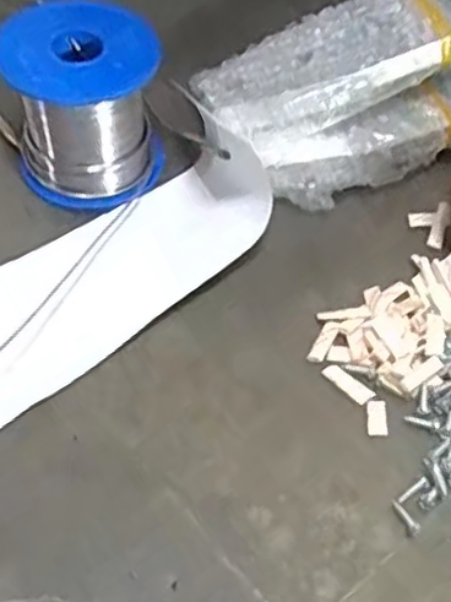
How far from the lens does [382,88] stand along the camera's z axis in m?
0.338

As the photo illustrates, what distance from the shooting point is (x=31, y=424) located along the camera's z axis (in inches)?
11.07

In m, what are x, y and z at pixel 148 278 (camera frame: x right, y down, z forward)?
(-0.031, -0.009, 0.317)

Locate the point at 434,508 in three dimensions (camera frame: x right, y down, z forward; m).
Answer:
(0.075, 0.074, 0.263)

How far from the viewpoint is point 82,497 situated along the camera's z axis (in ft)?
0.872

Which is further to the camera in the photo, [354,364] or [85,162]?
[85,162]

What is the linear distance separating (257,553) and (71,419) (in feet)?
0.275

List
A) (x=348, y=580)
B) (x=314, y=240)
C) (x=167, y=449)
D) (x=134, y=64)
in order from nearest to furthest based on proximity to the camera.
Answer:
(x=348, y=580) < (x=167, y=449) < (x=134, y=64) < (x=314, y=240)

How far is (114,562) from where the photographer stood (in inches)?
9.97

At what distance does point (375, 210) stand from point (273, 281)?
0.063m

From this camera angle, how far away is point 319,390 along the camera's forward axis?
292 mm

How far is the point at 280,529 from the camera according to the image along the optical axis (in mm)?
262

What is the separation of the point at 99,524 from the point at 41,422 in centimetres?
4.6

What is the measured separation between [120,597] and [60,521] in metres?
0.034

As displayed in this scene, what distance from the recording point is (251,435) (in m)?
0.282

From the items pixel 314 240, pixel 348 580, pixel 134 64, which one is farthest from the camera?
pixel 314 240

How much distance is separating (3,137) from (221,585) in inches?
8.93

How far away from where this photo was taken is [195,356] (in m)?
0.299

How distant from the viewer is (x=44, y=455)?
0.898ft

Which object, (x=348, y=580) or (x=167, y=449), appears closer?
(x=348, y=580)

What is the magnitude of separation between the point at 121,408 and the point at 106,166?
110 mm

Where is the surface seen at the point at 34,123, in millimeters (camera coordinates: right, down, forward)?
(-79, -74, 330)

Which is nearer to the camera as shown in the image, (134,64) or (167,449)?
(167,449)
